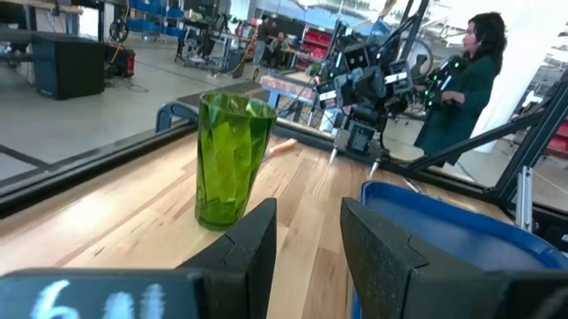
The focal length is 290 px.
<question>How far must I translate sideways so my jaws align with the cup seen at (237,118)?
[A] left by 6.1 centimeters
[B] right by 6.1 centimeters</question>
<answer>A</answer>
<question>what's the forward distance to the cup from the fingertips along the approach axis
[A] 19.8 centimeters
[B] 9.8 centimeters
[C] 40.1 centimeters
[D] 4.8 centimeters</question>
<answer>A</answer>
